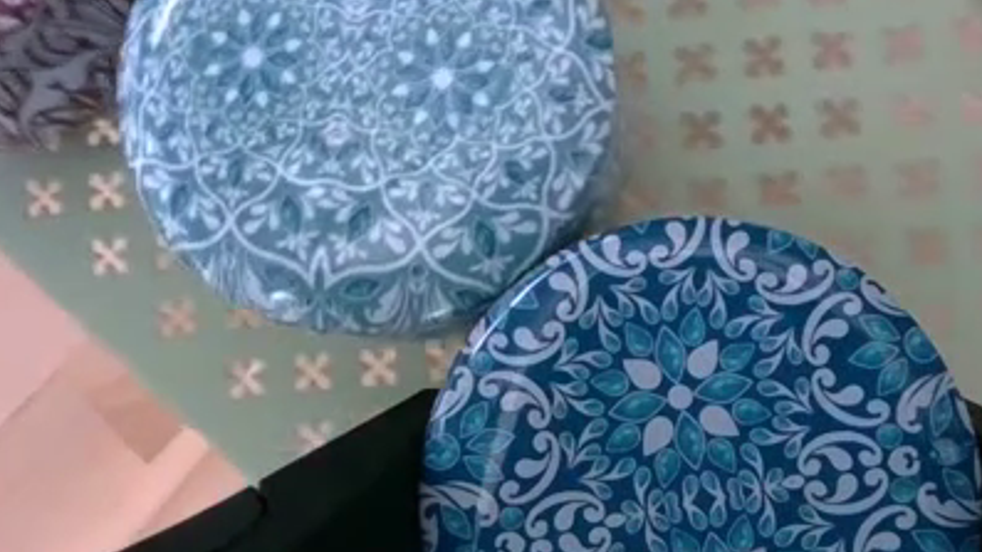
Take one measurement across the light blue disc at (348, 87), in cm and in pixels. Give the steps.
Physical span ≈ 6.0 cm
Opposite edges: (119, 87), (614, 87)
Apparent span = 614 − 119 = 495 px
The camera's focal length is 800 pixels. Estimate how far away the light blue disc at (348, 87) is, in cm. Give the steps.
Depth = focal length × physical span / apparent span = 800 × 6.0 / 495 = 9.7 cm
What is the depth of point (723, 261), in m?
0.087
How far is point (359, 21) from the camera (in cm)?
9.4
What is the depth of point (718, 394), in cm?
8.6
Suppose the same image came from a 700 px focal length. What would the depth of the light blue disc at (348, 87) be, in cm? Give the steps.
Depth = focal length × physical span / apparent span = 700 × 6.0 / 495 = 8.5 cm
